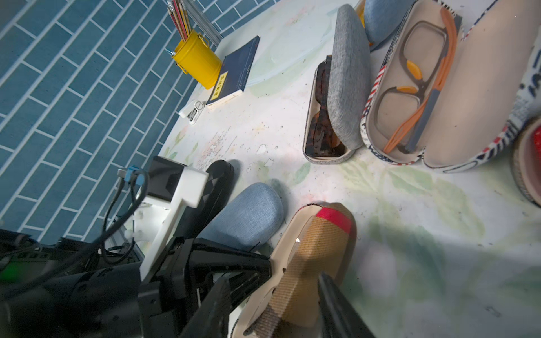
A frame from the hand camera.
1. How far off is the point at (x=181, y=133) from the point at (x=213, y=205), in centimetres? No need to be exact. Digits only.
37
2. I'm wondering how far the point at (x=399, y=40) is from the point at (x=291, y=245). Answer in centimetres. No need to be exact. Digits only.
21
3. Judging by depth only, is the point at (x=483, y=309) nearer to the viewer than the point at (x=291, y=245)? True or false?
True.
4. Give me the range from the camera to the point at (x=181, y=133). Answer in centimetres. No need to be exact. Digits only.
58
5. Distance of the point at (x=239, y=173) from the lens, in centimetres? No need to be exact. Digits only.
32
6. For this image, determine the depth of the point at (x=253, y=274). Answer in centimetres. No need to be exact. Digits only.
18
